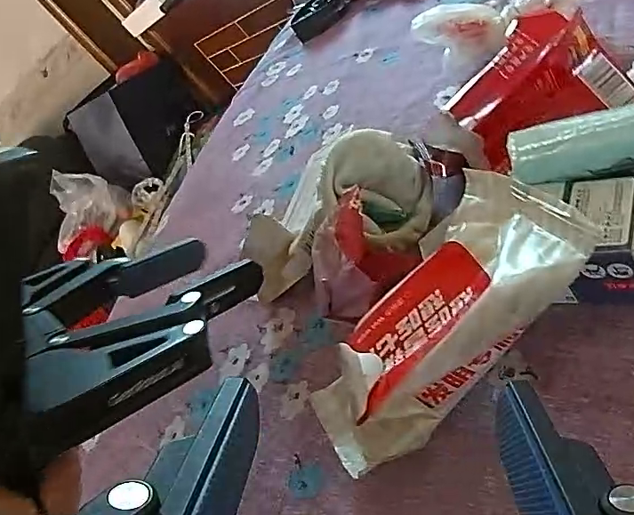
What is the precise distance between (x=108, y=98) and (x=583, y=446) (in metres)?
1.325

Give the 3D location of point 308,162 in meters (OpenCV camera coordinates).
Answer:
(-0.007, -0.070, 0.399)

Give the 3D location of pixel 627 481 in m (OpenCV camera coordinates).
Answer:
(0.095, 0.071, 0.140)

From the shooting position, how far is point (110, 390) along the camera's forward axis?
18.1 centimetres

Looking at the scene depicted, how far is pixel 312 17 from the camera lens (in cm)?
57.3

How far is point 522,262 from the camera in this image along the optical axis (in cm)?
15.5

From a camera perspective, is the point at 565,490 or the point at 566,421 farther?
the point at 566,421

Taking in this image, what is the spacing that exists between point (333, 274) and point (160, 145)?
1225 millimetres

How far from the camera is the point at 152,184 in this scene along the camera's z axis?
124.7cm

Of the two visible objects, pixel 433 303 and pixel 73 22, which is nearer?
pixel 433 303

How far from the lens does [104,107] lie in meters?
1.229

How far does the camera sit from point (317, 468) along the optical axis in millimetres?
224

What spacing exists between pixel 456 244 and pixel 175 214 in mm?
359

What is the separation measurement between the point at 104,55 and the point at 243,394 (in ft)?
5.353

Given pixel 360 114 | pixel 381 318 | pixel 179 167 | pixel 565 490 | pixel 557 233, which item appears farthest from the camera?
pixel 179 167

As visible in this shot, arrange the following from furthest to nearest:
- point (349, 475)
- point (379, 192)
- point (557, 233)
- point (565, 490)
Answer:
point (379, 192)
point (349, 475)
point (557, 233)
point (565, 490)

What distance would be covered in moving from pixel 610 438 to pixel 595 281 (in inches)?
2.18

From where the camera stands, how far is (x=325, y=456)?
22.5cm

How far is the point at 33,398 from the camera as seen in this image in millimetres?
170

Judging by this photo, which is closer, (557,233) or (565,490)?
(565,490)

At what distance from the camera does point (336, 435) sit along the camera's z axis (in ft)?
0.682

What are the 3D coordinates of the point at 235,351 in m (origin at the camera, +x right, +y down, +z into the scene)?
(-0.048, 0.055, 0.313)

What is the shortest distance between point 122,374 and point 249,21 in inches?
43.50
